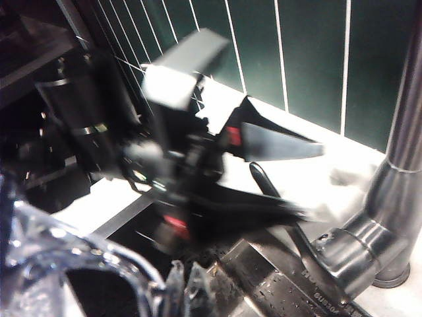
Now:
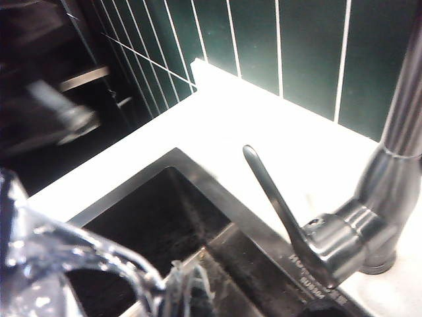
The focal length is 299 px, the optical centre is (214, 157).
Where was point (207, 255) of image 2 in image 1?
[220, 270]
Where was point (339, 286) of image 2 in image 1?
[353, 301]
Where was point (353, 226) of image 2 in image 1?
[363, 241]
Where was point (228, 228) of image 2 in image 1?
[239, 244]
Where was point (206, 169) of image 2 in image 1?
hidden
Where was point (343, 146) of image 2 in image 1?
[350, 159]
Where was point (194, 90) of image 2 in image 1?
[202, 107]
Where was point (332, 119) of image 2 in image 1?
[339, 133]
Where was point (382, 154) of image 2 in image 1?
[388, 168]
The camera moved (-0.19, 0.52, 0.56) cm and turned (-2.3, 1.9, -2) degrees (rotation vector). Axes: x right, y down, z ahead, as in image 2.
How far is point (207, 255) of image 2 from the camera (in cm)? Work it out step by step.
In image 1: (220, 270)
Lens distortion: small
Without the rotation = (220, 270) rotated by (2.3, -1.9, 2) degrees = (206, 256)
Disparity in x = 206 - 207 = -1 px, too small to triangulate
Depth ≈ 52.1 cm
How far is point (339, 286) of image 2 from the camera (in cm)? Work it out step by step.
In image 1: (353, 301)
Lens distortion: small
Without the rotation = (353, 301) rotated by (2.3, -1.9, 2) degrees = (334, 289)
Disparity in x = 334 - 339 = -5 px, too small to triangulate
Depth ≈ 26.4 cm
